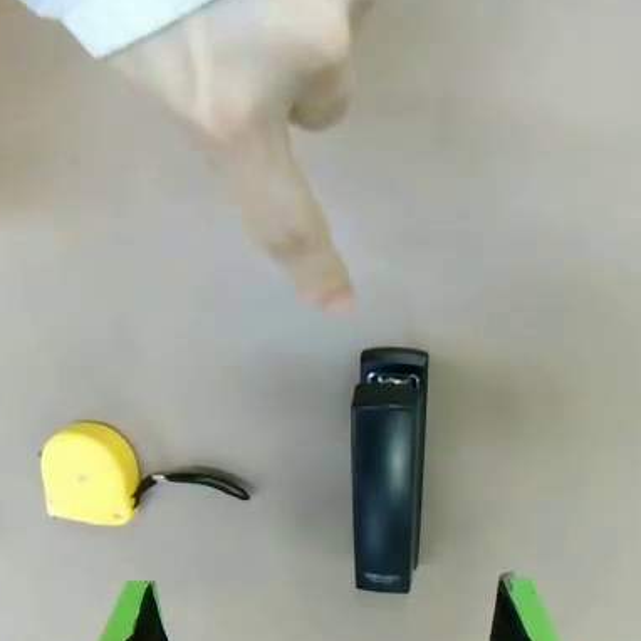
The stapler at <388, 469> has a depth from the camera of 25.4 centimetres.
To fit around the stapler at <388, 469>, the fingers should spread 3.0 centimetres.
